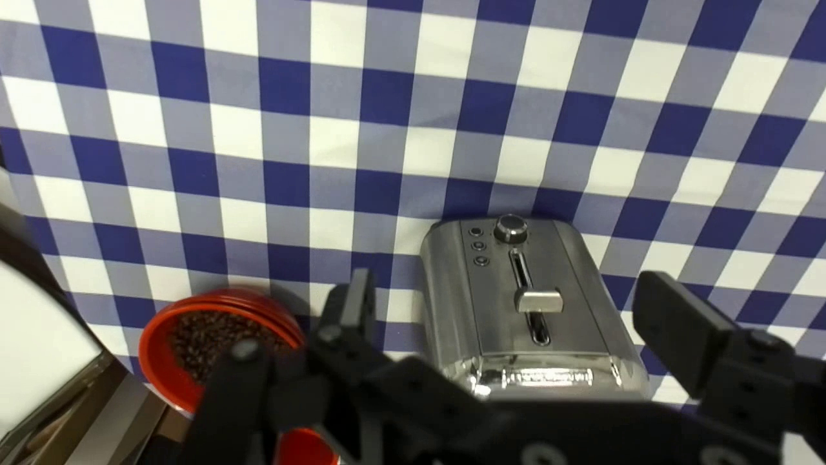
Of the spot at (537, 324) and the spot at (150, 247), the spot at (537, 324) is higher.
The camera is 39.7 centimeters above the tabletop.
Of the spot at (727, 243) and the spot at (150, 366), the spot at (150, 366) is higher.
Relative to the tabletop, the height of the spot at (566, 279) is 10.2 centimeters.
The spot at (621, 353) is 17.1 centimeters above the tabletop.
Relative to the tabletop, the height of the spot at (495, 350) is 17.0 centimeters.
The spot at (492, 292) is 11.7 centimeters above the tabletop.
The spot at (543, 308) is 14.2 centimeters above the tabletop.
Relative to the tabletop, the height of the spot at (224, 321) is 4.2 centimeters.
